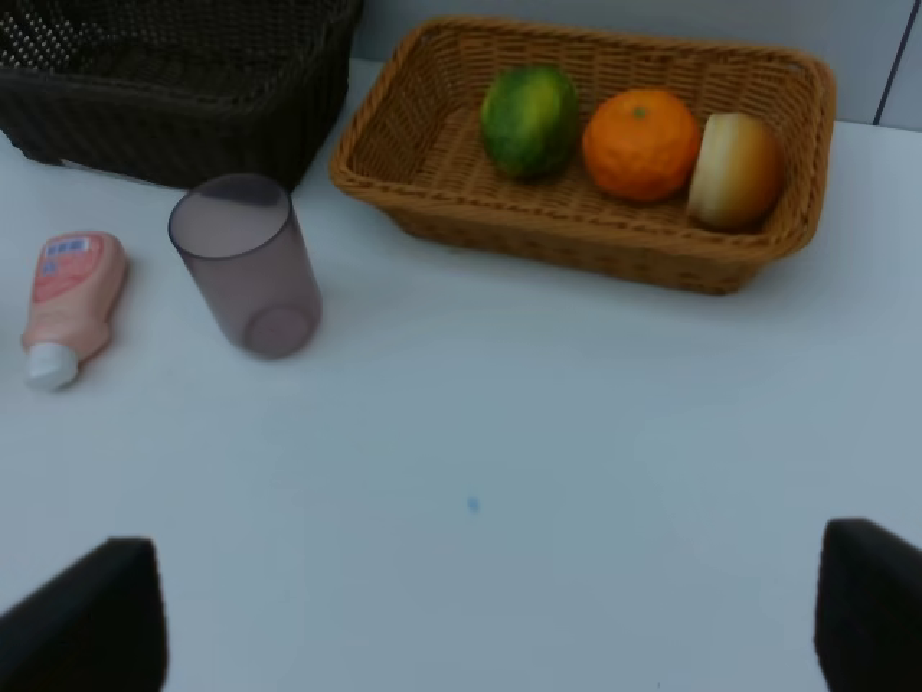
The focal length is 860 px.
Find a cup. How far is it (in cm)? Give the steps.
Location: (248, 264)
Endpoints: (209, 181), (302, 347)
Apparent size = sqrt((302 - 209)^2 + (347 - 181)^2) = 190 px
Physical size ≈ 10.1 cm
Depth = focal length * physical size / apparent size = 860 * 10.1 / 190 = 45.7 cm
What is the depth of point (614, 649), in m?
0.37
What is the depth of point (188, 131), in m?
0.50
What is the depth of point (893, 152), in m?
0.55
